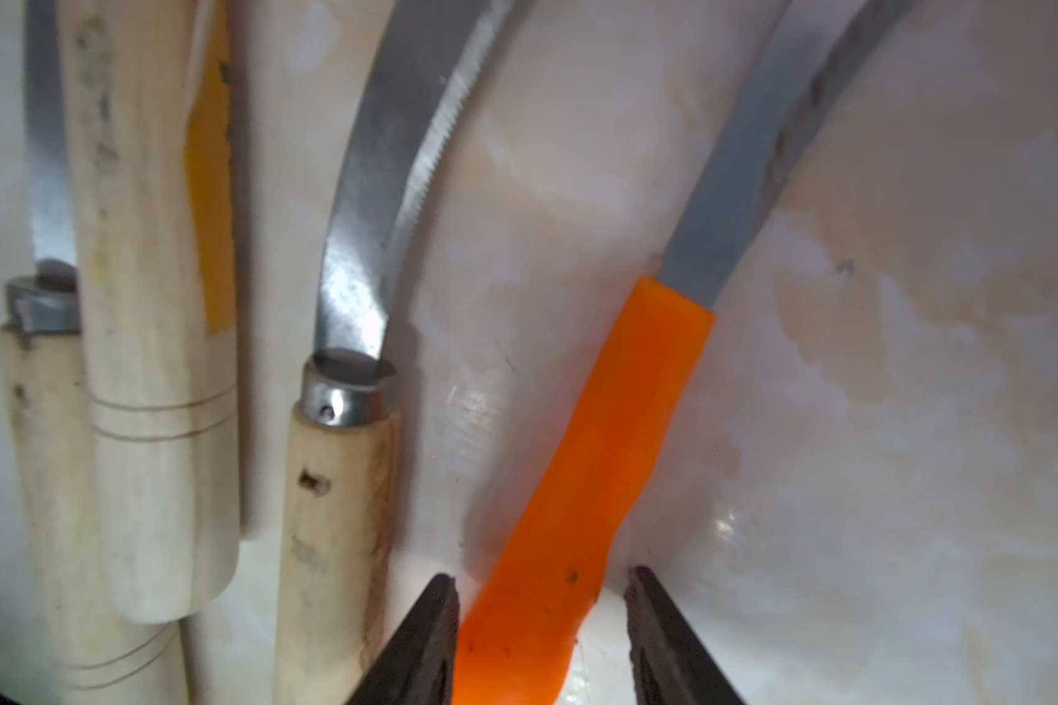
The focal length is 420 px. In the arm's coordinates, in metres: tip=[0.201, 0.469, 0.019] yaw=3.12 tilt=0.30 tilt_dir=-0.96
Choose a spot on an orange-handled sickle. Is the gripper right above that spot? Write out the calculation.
Orange-handled sickle: at (605, 437)
Spot straight below the gripper: (546, 599)
Offset right in the picture ≈ 0.012 m
Offset up in the picture ≈ 0.039 m
Picture right, in the arm's axes = (cos(yaw), sin(yaw)) = (cos(3.12), sin(3.12)) = (-1.000, 0.022)
Picture up, in the arm's axes = (-sin(yaw), cos(yaw)) = (-0.022, -1.000)
Move = offset right × picture right + offset up × picture up = 0.012 × (-1.000, 0.022) + 0.039 × (-0.022, -1.000) = (-0.013, -0.039) m
Target = tip + move = (0.201, 0.469) + (-0.013, -0.039) = (0.188, 0.430) m
Distance to move = √((-0.013)² + (-0.039)²) = 0.041 m
Lined up (within 0.02 m)? 0.041 ≥ 0.02, so no
